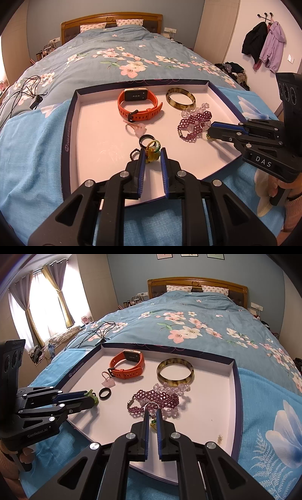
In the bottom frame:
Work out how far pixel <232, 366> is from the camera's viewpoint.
156 millimeters
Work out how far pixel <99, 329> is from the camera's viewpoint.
779 millimeters
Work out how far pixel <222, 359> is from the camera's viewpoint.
165 millimeters
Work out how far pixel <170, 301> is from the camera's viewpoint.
1130 millimeters
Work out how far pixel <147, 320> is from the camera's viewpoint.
520 millimeters
